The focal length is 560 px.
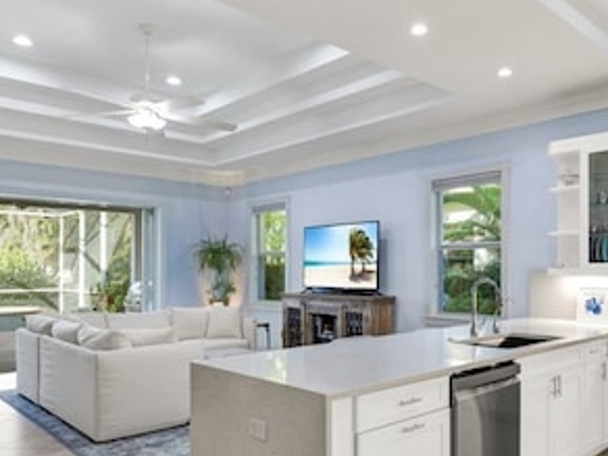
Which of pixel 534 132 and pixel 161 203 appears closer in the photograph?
pixel 534 132

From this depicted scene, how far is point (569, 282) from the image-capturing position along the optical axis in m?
4.46

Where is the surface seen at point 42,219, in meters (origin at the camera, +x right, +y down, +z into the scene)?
(-4.42, -0.10, 10.53)

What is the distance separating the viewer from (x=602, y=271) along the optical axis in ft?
13.2

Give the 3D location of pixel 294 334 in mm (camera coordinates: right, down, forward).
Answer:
(-79, 1368, 7192)

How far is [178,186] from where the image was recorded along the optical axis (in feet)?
28.9

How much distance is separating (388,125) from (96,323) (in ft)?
12.5

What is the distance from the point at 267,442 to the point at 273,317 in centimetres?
606

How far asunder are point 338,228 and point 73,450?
379 cm

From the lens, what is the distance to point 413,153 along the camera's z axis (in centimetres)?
628

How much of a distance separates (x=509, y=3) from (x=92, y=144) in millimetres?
5670

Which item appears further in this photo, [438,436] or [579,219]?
[579,219]

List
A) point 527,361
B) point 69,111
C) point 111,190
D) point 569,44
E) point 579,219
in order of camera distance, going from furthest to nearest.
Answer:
point 111,190, point 69,111, point 579,219, point 569,44, point 527,361

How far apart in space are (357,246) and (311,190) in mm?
1346

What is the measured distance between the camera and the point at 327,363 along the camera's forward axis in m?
2.59

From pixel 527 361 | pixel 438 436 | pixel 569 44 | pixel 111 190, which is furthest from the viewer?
pixel 111 190

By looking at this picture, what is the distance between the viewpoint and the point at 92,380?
14.5 ft

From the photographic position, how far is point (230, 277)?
8847 mm

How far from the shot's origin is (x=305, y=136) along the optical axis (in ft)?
22.3

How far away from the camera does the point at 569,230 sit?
14.5 feet

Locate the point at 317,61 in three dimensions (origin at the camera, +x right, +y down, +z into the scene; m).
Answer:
(0.16, -1.50, 5.27)

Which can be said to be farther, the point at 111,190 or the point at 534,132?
the point at 111,190

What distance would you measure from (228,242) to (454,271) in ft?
13.9
